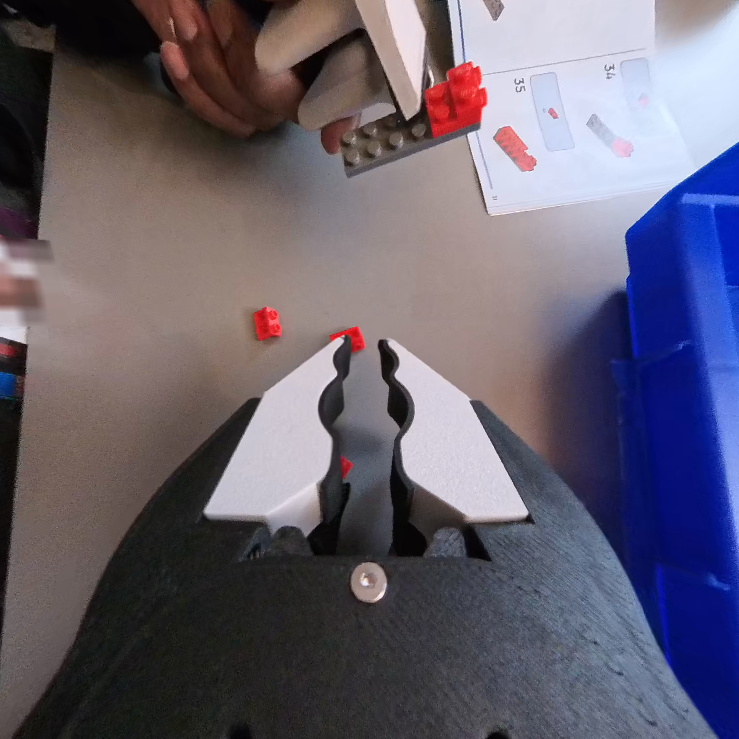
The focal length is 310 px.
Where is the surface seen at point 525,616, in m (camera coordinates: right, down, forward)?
(0.024, 0.038, 0.047)

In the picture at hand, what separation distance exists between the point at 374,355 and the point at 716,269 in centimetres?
13.8

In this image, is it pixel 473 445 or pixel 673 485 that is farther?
pixel 673 485

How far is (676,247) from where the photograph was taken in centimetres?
11.9

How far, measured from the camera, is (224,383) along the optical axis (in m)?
0.165

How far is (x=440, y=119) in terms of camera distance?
10.1 centimetres

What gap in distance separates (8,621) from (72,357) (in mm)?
125

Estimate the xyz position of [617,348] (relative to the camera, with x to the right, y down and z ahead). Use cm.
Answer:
(12.9, -1.1, 16.2)

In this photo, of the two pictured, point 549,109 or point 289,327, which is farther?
point 549,109

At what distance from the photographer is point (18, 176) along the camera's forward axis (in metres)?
0.195

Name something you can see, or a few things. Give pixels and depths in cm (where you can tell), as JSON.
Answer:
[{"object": "blue bin", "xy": [688, 360], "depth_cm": 11.0}, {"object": "small red brick", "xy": [354, 338]}, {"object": "grey table", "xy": [180, 239], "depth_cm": 18.6}, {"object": "open instruction booklet", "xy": [567, 119], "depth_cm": 19.5}]

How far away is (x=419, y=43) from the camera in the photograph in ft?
0.337

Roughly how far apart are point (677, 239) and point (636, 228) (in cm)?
2.3

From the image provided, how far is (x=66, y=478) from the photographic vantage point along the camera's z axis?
15.5 cm

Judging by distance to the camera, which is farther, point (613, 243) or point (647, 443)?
point (613, 243)

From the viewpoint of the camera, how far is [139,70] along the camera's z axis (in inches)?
8.59

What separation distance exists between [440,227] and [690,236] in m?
0.108

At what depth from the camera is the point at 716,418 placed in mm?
101
